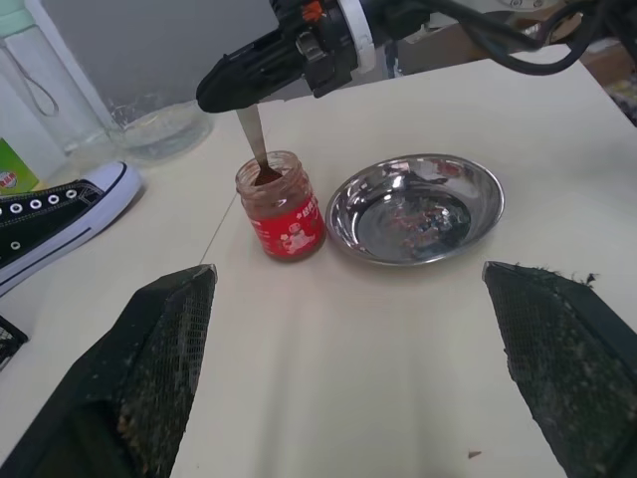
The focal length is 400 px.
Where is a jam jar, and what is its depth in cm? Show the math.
Position in the image: (282, 208)
Endpoints: (250, 220), (313, 194)
Apparent size = √((313 - 250)² + (220 - 194)²) = 68 px
Physical size ≈ 5.4 cm
Depth = focal length · physical size / apparent size = 400 · 5.4 / 68 = 31.8 cm
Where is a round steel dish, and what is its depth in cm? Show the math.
Position in the image: (414, 209)
Endpoints: (327, 227), (503, 192)
Apparent size = √((503 - 327)² + (227 - 192)²) = 179 px
Physical size ≈ 13.7 cm
Depth = focal length · physical size / apparent size = 400 · 13.7 / 179 = 30.6 cm
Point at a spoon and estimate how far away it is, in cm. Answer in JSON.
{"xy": [249, 117], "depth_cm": 27.9}
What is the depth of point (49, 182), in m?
0.64
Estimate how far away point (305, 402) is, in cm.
24.4
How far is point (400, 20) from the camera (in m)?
0.23
